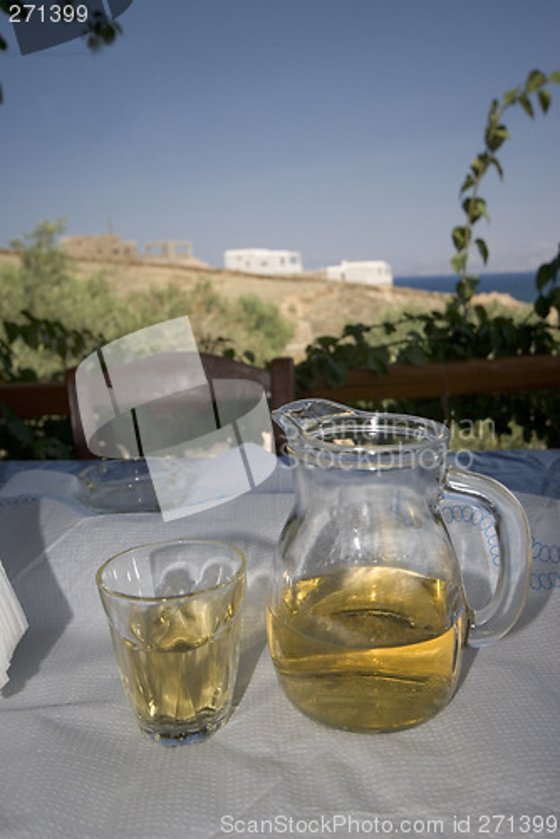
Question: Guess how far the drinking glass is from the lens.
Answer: Approximately 45.0 cm

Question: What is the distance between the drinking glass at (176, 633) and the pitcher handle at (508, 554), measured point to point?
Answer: Approximately 15.8 cm

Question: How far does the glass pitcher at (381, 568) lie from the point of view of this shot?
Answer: Approximately 48.0 cm

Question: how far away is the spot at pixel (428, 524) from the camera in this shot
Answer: Approximately 46.4 cm

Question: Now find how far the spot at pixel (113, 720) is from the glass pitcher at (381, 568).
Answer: Approximately 14.7 cm

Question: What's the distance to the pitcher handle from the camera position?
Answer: Approximately 45.4 cm

